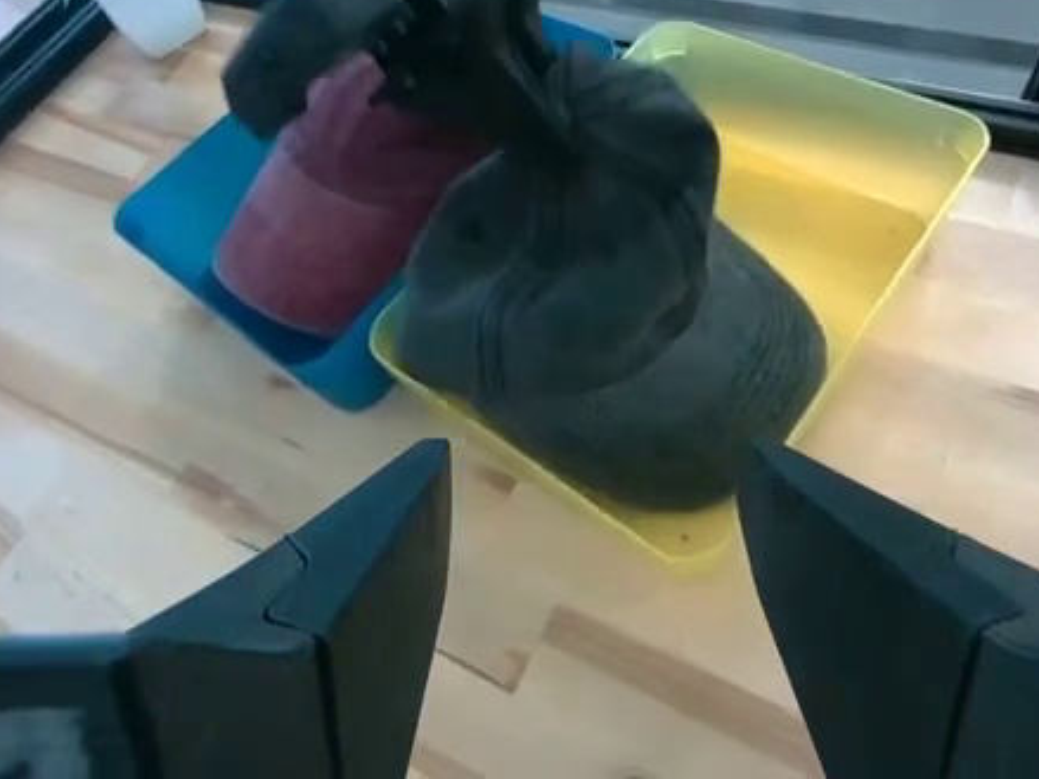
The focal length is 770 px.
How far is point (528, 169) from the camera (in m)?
0.292
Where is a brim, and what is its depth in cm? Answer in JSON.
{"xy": [649, 439], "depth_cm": 32.1}
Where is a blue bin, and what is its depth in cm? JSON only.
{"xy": [176, 211], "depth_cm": 45.8}
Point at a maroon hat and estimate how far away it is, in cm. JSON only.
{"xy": [365, 162], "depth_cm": 38.8}
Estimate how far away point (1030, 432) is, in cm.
34.3
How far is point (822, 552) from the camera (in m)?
0.082
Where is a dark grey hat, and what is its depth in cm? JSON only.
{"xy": [618, 332], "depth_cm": 30.2}
